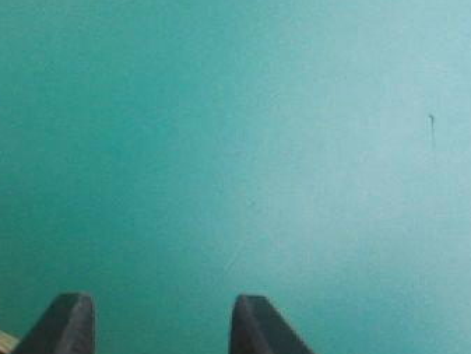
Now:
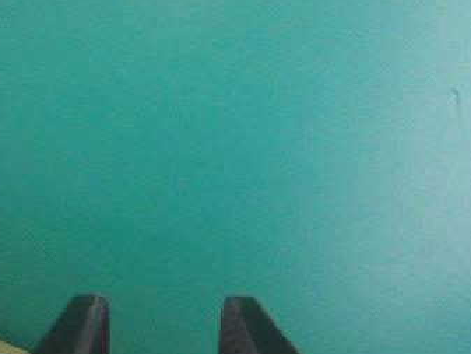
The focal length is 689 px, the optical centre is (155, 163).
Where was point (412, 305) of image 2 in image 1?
[390, 311]
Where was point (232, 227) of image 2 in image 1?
[215, 228]
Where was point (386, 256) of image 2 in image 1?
[367, 265]
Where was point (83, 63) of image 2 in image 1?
[56, 48]
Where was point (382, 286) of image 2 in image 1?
[362, 292]
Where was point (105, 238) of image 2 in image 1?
[76, 231]
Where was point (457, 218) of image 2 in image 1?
[435, 234]
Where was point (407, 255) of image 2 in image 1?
[387, 265]
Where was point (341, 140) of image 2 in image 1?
[329, 152]
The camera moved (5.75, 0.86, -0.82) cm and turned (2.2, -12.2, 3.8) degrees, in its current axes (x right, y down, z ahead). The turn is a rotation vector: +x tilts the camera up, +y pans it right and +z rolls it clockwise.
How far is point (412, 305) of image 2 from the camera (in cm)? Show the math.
Match in image 1: (390, 311)
Lens distortion: small
With the camera's turn undone = (390, 311) rotated by (-2.2, 12.2, -3.8) degrees = (585, 333)
Shift in x = 585 − 412 = 173 px
Pixels from centre = 585 − 155 = 430 px
Depth = (focal length × move right − pixels from centre × move ahead) ÷ shift = (689 × 5.75 − 430 × (-0.82)) ÷ 173 = (3961.75 − (-352.6)) ÷ 173 = 4314.35 ÷ 173 = 24.9 cm
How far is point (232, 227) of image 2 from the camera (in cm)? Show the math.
Match in image 1: (215, 228)
Lens distortion: small
With the camera's turn undone = (215, 228) rotated by (-2.2, 12.2, -3.8) degrees = (374, 249)
Shift in x = 374 − 232 = 142 px
Pixels from centre = 374 − 155 = 219 px
Depth = (focal length × move right − pixels from centre × move ahead) ÷ shift = (689 × 5.75 − 219 × (-0.82)) ÷ 142 = (3961.75 − (-179.58)) ÷ 142 = 4141.33 ÷ 142 = 29.2 cm
